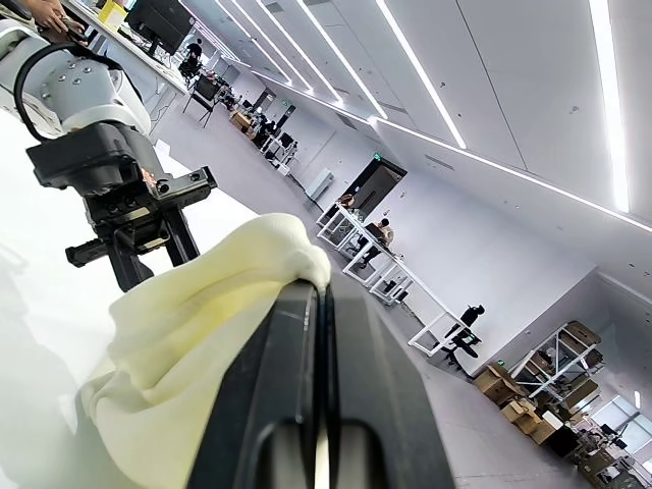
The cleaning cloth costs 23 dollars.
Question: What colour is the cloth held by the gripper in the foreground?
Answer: The cloth is pale yellow.

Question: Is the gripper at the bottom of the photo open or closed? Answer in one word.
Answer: Closed

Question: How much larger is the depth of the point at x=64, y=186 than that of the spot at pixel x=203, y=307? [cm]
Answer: 5.3 cm

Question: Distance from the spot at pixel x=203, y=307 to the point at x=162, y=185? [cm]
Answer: 13.2 cm

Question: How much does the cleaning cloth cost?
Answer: The cleaning cloth costs 23 dollars.

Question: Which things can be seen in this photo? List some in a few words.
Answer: Robot arm, cloth, desks, chairs, cardboard boxes, ceiling lights

